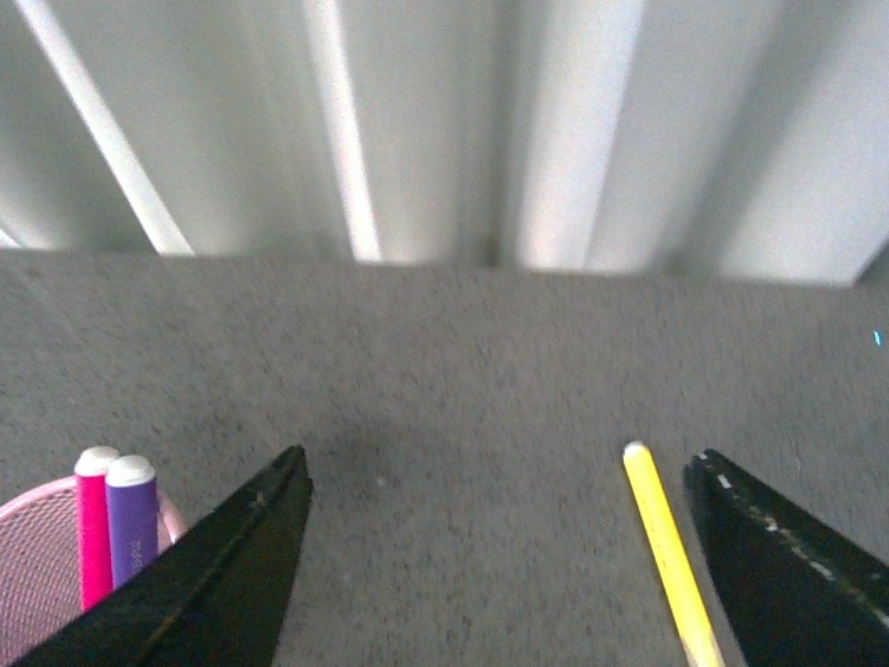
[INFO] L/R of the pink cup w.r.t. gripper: left
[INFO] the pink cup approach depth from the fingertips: 63 millimetres
